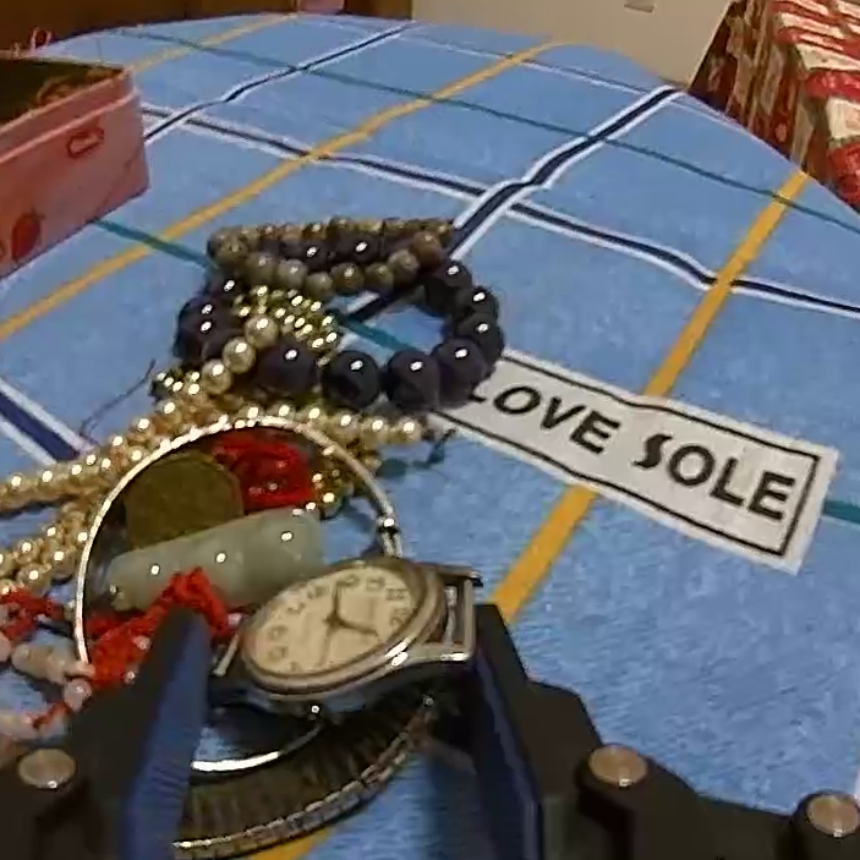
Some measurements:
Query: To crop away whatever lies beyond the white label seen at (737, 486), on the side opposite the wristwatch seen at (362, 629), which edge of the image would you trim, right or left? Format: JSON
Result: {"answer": "right"}
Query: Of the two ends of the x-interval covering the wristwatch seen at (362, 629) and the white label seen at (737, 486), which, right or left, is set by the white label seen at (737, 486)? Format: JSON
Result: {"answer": "right"}
